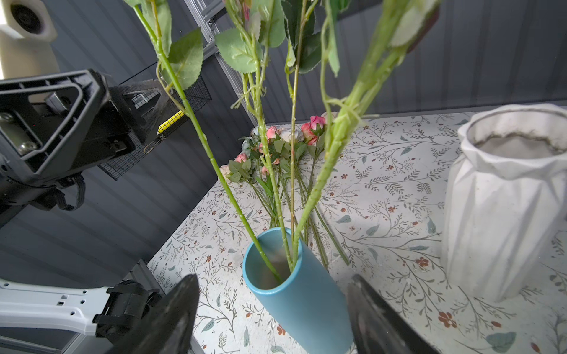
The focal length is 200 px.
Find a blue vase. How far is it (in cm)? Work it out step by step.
Pixel: (306, 304)
Endpoints: (273, 317), (328, 272)
Apparent span = sqrt((328 - 273)**2 + (317 - 272)**2) = 71 px
Real span ~ 7.7 cm
Depth = focal length * real span / apparent span = 200 * 7.7 / 71 = 21.7 cm
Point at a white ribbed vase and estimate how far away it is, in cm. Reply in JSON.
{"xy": [505, 199], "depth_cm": 16.4}
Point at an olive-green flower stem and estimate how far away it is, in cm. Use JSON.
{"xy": [156, 41], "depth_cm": 13.5}
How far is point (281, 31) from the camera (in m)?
0.17
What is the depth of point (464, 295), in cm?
28.1
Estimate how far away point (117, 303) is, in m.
0.39
